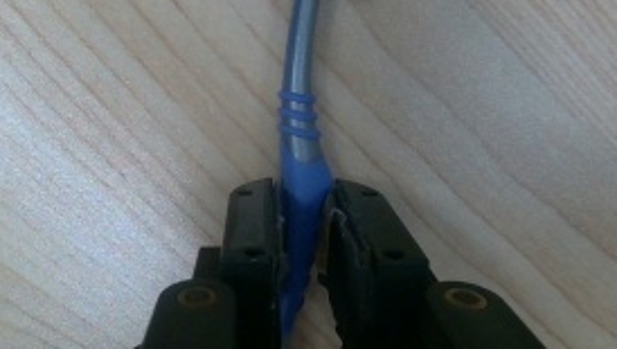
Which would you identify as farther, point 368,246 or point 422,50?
point 422,50

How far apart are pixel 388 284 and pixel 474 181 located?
5.3 cm

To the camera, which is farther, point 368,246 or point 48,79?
point 48,79

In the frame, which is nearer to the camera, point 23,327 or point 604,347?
point 23,327

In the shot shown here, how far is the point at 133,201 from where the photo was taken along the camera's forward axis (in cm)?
10.7

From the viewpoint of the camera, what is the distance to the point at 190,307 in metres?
0.07

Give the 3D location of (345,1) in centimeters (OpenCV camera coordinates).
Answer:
(0.8, -3.7, 10.9)

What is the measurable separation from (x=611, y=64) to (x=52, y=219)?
0.427 ft

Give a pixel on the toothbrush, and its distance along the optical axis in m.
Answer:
(302, 172), 0.087 m

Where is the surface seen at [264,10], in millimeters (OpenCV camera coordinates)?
(-10, -35, 107)

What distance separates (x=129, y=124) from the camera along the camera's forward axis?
0.10 meters

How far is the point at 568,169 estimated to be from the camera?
12.0 cm

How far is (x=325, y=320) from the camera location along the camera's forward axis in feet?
0.37

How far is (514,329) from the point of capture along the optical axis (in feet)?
0.22

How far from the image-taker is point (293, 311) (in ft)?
0.30

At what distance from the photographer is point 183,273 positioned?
110mm

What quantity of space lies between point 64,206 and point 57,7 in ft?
0.14

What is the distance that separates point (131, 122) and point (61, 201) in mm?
24
